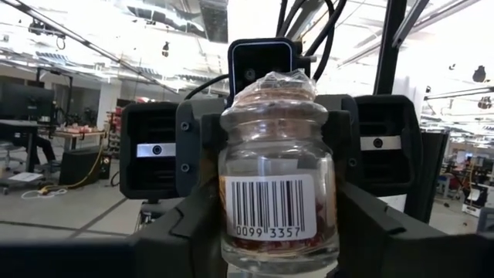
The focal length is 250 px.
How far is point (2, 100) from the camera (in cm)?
409.8
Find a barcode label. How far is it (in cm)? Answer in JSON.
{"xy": [270, 201], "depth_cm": 7.4}
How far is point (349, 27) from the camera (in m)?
4.12
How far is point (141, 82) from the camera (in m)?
5.60
